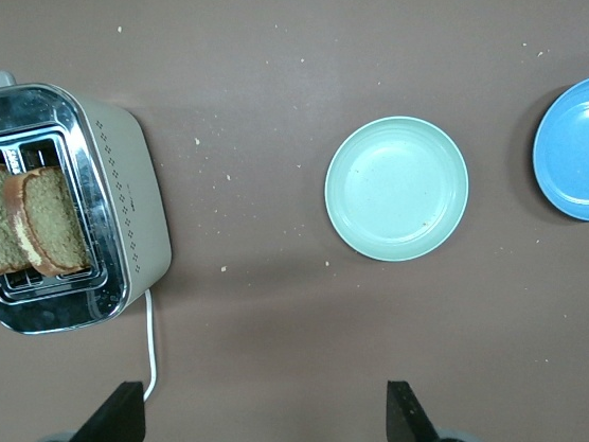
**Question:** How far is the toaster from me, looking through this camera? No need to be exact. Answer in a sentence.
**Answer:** It's about 44cm away.

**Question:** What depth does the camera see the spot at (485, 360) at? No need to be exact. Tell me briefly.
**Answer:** 62cm, roughly.

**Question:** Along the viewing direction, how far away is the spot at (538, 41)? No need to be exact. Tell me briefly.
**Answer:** Close to 56cm.

